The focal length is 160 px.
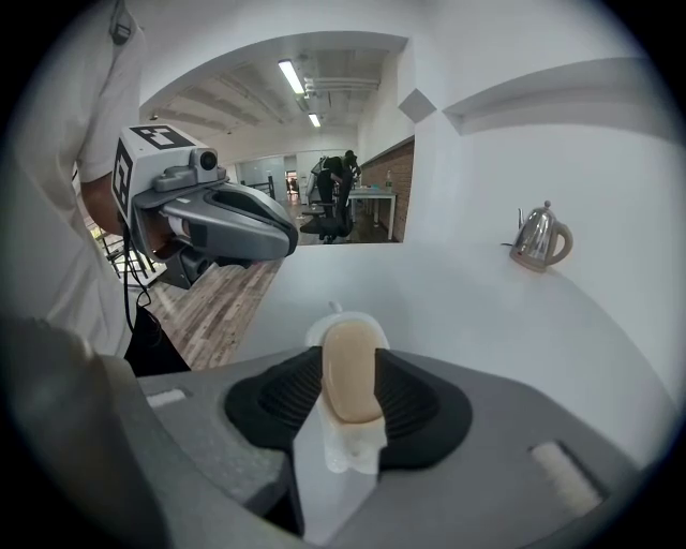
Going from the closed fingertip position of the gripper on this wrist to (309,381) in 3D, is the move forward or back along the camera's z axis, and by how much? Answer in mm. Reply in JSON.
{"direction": "back", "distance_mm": 25}

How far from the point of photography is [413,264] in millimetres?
392

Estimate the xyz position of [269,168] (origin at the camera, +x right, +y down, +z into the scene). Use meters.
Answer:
(-2.236, -2.922, 3.936)

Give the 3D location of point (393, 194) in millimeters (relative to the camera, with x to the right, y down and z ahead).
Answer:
(627, -1020, 2013)

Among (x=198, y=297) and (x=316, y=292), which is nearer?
(x=316, y=292)

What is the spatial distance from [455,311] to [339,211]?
5.066 feet

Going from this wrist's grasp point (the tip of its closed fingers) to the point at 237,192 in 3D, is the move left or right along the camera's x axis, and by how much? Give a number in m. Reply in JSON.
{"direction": "left", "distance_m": 0.100}

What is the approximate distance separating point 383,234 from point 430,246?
7.284 ft

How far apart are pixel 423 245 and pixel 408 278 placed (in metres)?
0.227

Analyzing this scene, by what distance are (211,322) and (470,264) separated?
5.207 feet

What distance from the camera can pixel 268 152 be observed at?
3863 millimetres

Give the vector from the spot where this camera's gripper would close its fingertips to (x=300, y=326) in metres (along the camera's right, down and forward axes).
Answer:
(-0.061, 0.029, 0.116)

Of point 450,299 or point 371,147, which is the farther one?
point 371,147

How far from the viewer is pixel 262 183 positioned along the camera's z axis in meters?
3.956

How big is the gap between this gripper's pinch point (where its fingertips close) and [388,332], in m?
0.134

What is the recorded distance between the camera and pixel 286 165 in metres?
4.048

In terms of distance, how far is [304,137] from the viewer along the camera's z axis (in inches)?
150.84

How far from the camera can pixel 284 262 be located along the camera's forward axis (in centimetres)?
38.8

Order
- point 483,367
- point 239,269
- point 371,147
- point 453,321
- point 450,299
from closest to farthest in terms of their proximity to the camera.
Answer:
1. point 483,367
2. point 453,321
3. point 450,299
4. point 239,269
5. point 371,147

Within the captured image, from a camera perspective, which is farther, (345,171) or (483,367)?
(345,171)

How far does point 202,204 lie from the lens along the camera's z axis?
10.0 centimetres

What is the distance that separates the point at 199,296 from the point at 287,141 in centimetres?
476.2

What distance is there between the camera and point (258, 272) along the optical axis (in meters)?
1.656

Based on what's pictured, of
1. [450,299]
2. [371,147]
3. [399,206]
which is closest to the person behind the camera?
[450,299]

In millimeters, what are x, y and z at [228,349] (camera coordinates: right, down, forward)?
(-752, 500, 831)

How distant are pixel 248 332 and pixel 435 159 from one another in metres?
1.203

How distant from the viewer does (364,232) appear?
2.746 m
